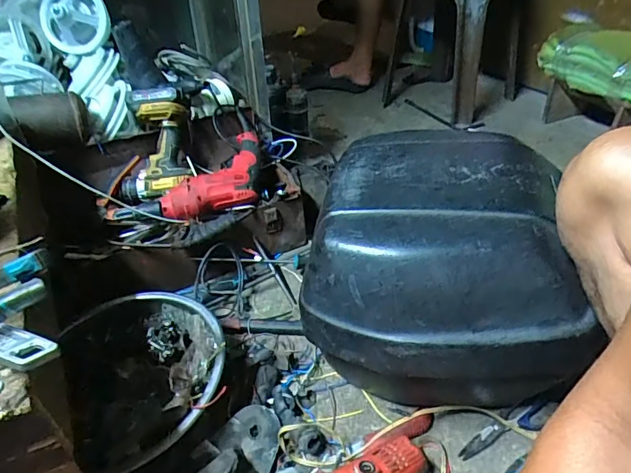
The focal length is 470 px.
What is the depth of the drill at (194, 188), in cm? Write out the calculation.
Edges: (148, 213), (257, 136)
Real size: about 25.7 cm
Apparent size = sqrt((257 - 148)^2 + (213 - 136)^2) = 133 px
Distance from the camera = focal length * real size / apparent size = 470 * 25.7 / 133 = 90.8 cm
